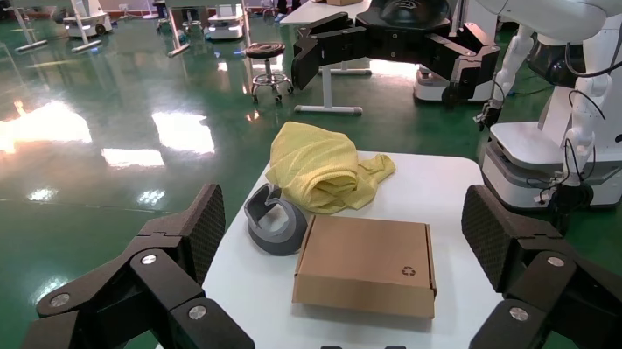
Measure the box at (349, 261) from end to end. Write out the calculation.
True size ≈ 23.4 cm
Opposite edges: (299, 256), (433, 271)
Size in pixels = √((433 - 299)² + (271 - 256)²) = 135 px
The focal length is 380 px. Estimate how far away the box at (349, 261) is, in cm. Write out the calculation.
Distance from the camera = focal length × true size / size in pixels = 380 × 23.4 / 135 = 65.9 cm
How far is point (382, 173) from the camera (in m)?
0.989
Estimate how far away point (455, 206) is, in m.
0.912
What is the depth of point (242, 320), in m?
0.633
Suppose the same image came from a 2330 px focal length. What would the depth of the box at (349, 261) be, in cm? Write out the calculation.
Distance from the camera = focal length × true size / size in pixels = 2330 × 23.4 / 135 = 403.9 cm
